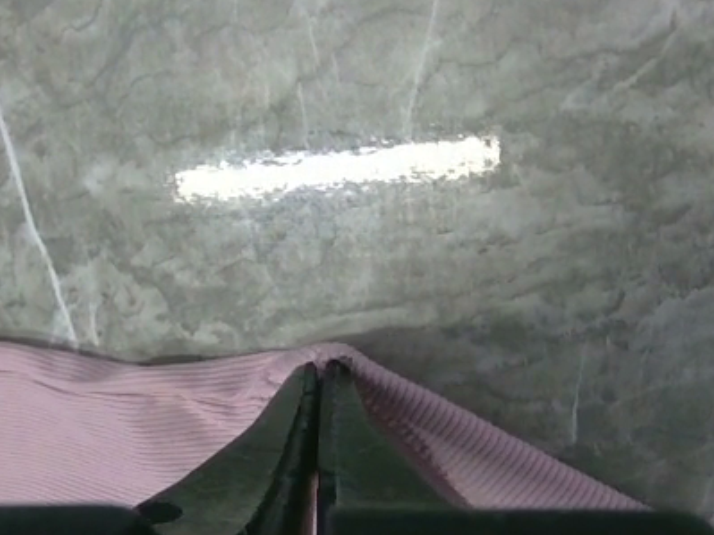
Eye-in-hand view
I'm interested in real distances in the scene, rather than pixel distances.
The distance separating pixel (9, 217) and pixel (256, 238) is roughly 78 mm.
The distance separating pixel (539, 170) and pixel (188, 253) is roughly 85 mm.
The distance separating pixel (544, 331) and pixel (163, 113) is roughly 100 mm.
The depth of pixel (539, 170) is 138 mm.
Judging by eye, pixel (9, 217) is 192 mm from the camera.
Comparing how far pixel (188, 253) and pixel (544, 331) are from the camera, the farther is pixel (188, 253).
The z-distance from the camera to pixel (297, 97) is 153 mm.
